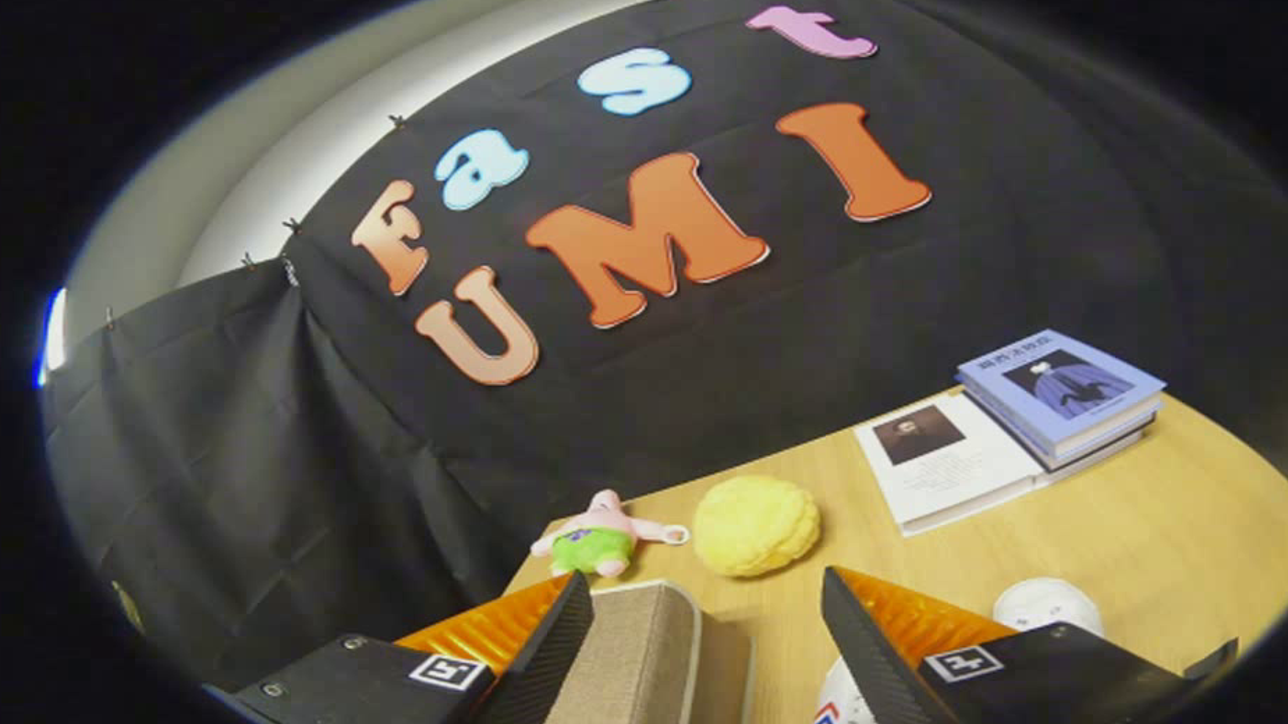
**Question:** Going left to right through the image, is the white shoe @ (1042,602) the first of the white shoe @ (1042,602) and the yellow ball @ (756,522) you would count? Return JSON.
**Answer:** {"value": "no"}

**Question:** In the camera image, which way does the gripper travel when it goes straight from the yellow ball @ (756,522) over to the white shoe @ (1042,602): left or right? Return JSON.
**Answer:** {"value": "right"}

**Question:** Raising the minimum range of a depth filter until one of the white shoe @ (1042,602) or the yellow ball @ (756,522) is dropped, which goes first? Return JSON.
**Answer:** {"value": "the white shoe"}

